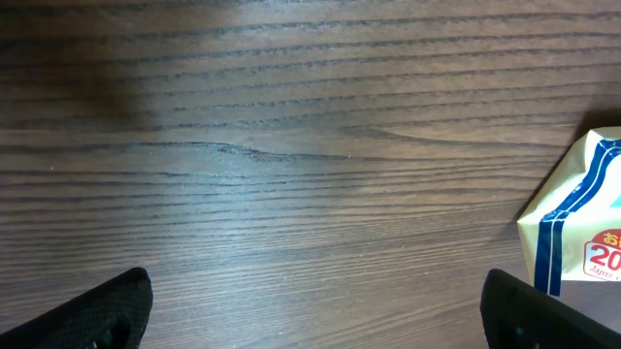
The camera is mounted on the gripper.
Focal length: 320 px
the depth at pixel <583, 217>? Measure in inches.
7.7 in
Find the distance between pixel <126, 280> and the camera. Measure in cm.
8.2 cm
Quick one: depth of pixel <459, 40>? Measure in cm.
12.4 cm
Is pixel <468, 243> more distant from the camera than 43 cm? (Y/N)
N
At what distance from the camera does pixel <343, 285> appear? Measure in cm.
20.7 cm
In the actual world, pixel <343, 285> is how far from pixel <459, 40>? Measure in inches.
6.1 in
